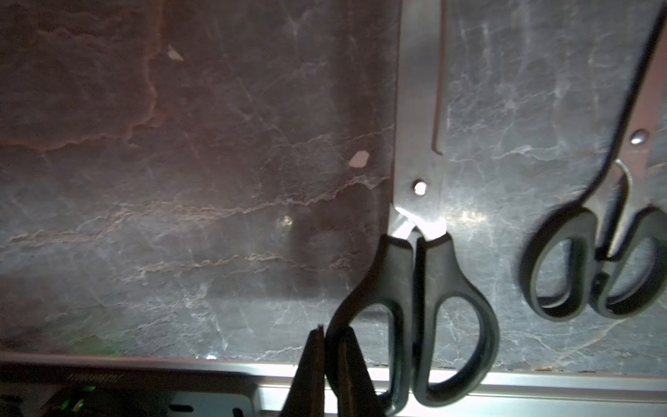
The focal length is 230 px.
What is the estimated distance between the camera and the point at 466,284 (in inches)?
3.19

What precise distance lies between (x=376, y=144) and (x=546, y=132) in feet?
0.22

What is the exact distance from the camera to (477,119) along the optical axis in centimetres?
9.1

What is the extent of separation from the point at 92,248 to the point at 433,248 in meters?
0.16

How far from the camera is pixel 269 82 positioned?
0.09m

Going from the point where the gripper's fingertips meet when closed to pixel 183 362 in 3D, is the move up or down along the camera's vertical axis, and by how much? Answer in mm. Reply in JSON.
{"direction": "down", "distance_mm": 38}

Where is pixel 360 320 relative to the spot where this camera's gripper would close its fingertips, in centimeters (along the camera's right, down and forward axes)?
(1.6, 0.7, 3.0)

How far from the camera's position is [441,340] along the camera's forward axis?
12.8cm

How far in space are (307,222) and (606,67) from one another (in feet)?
0.41

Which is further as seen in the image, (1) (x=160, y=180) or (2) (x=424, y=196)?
(1) (x=160, y=180)

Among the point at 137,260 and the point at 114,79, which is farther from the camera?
the point at 137,260

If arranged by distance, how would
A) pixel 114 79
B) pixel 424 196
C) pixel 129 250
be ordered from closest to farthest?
pixel 424 196 → pixel 114 79 → pixel 129 250

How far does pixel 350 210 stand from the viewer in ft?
0.35

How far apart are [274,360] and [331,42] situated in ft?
0.50

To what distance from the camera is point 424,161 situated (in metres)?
0.07

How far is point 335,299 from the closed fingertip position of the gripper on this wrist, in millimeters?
27

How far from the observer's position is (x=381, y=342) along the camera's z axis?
130 mm

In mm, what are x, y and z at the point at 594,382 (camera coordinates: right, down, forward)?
(151, 94, 133)

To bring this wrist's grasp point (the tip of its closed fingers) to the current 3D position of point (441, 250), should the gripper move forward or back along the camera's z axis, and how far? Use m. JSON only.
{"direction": "back", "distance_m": 0.020}

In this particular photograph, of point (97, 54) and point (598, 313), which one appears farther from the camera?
point (598, 313)

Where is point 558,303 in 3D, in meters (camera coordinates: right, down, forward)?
(0.114, 0.045, 0.116)

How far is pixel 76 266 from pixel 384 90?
0.17 metres

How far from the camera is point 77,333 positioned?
13.8 centimetres

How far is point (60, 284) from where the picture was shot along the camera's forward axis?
12.7cm

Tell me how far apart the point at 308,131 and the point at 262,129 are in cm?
1.9

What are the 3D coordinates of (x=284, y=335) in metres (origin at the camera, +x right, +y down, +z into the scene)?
(-0.026, 0.068, 0.131)

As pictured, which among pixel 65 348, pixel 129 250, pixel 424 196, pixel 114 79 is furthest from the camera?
pixel 65 348
